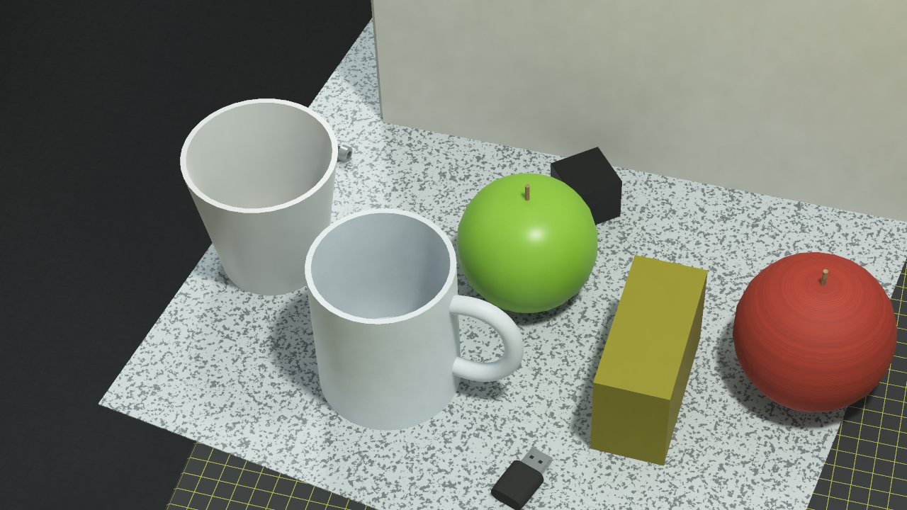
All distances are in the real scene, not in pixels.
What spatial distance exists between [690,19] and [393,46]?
177mm

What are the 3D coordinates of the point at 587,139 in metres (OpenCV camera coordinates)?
(0.077, -0.066, 1.088)

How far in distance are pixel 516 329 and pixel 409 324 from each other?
0.06m

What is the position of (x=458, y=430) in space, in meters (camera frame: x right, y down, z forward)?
(0.003, 0.091, 0.980)

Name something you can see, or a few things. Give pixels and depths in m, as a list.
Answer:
- block [648, 360]: 0.936 m
- mug [401, 350]: 0.932 m

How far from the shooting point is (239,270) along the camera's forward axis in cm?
102.7

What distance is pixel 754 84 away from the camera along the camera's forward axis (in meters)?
1.02

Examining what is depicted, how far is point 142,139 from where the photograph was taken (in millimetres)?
2183

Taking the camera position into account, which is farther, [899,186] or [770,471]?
[899,186]

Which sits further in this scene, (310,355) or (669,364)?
(310,355)

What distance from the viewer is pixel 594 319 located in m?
1.02

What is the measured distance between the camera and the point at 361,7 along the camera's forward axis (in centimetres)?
231.9

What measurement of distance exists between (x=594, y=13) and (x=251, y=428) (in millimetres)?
286

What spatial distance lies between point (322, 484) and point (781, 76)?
12.77 inches

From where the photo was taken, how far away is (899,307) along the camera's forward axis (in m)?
1.02

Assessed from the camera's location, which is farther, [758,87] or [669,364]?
[758,87]

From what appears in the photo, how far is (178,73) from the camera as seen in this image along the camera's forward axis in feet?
7.39

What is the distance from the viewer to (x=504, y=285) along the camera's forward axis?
3.244 ft
